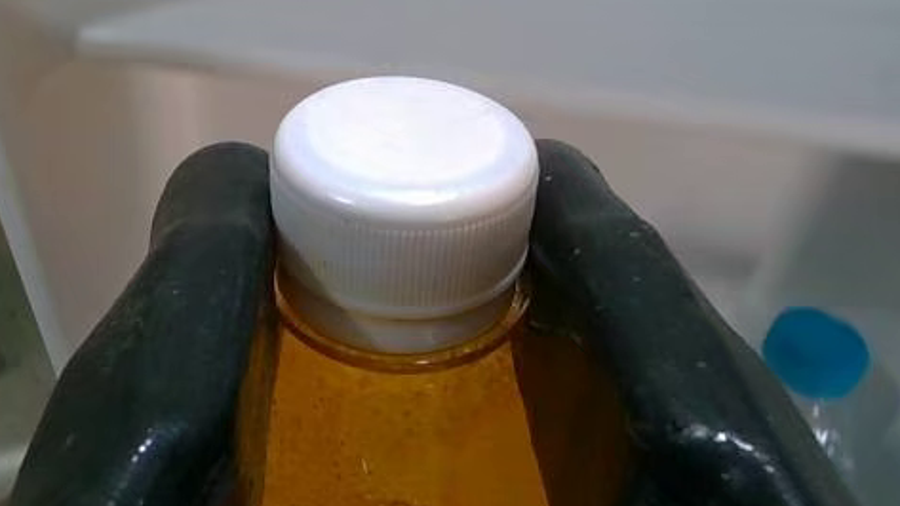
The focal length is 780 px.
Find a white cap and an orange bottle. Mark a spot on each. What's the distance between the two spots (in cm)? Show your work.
White cap: at (406, 183), depth ~ 7.2 cm
Orange bottle: at (398, 497), depth ~ 8.7 cm
Offset in the image plane ~ 3.6 cm
Depth offset = 8.7 - 7.2 = 1.5 cm
Straight-line distance = sqrt(offset in the image plane**2 + depth offset**2) = sqrt(3.6**2 + 1.5**2) = 3.9 cm
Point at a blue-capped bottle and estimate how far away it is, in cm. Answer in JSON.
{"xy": [817, 354], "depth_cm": 23.0}
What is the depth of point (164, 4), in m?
0.181
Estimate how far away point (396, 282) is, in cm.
7.3
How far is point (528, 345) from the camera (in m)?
0.081
